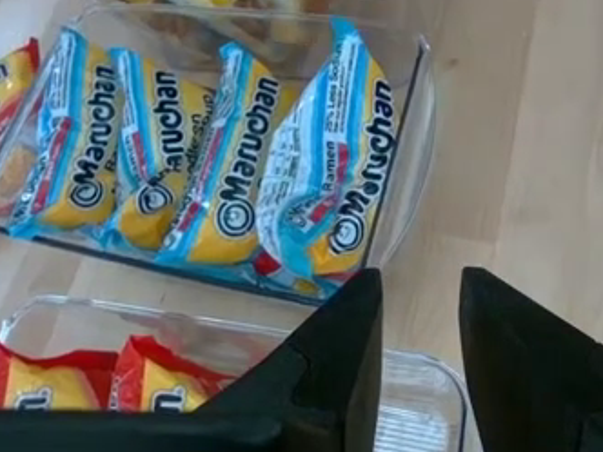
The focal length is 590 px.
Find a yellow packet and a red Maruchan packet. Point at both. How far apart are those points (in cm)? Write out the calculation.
Yellow packet: pixel (209, 238), depth ≈ 30.4 cm
Red Maruchan packet: pixel (64, 382), depth ≈ 29.1 cm
Offset in the image plane ≈ 9.9 cm
Depth offset = 30.4 - 29.1 = 1.3 cm
Total distance = √(offset in the image plane² + depth offset²) = √(9.9² + 1.3²) = 10.0 cm
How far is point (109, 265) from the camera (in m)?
0.414
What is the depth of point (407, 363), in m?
0.341
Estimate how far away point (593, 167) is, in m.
0.364
